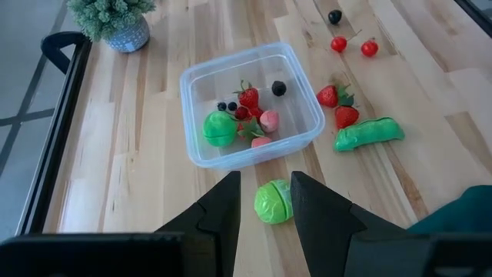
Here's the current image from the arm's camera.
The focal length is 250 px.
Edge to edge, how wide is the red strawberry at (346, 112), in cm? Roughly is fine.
3 centimeters

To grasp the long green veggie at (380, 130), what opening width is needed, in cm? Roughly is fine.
3 centimeters

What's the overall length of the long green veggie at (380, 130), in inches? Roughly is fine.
3 inches

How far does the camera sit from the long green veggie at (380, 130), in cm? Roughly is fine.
32 centimeters

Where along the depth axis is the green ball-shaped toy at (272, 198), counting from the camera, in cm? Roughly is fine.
29 centimeters

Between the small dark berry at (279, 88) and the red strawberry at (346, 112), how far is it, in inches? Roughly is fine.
4 inches

